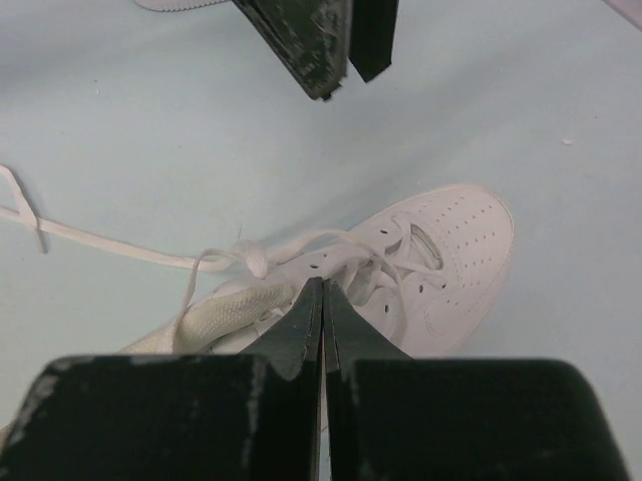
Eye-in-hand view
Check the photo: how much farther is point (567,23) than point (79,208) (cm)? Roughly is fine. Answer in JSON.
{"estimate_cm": 11}
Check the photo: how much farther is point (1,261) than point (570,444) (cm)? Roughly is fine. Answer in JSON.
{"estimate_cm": 23}
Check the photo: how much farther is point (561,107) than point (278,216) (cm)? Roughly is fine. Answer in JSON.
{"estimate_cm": 6}
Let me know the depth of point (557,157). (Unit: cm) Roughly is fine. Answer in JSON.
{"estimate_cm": 32}
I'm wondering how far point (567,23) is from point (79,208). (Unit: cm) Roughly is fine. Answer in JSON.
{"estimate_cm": 47}
